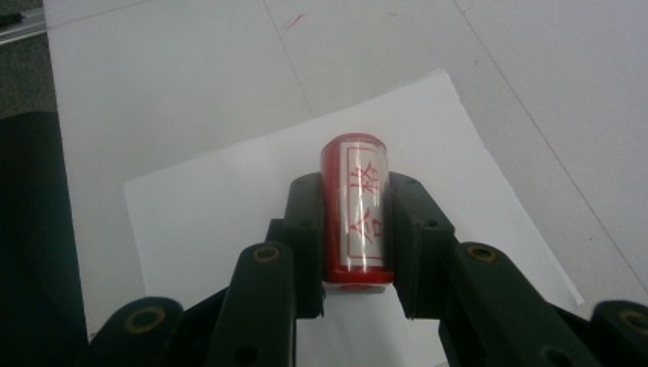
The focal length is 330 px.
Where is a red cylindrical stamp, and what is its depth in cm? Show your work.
Location: (353, 155)
Edges: (354, 133), (358, 286)
Size in pixels = √((358 - 354)² + (286 - 133)²) = 153 px
True size ≈ 4.5 cm
Distance = focal length · true size / size in pixels = 330 · 4.5 / 153 = 9.7 cm
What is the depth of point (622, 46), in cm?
16.1
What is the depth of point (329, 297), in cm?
12.2
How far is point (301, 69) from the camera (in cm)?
15.7
